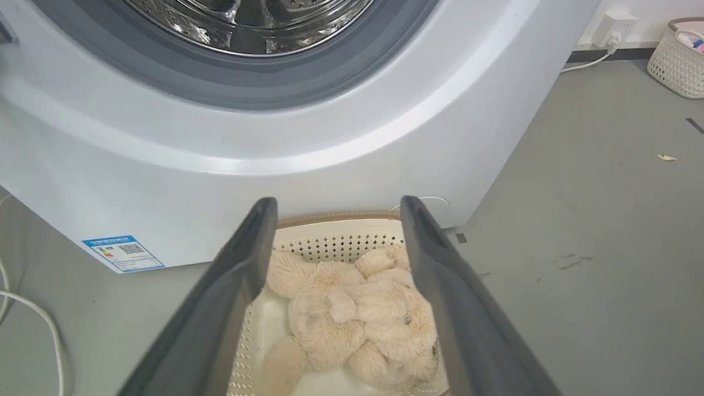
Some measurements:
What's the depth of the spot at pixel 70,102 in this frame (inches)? 10.6 inches
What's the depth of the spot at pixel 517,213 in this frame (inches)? 24.9 inches
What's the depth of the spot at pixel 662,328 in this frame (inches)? 19.6 inches
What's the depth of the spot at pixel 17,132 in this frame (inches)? 10.4 inches
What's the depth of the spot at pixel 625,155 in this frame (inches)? 29.0 inches
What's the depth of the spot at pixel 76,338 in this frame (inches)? 18.5 inches
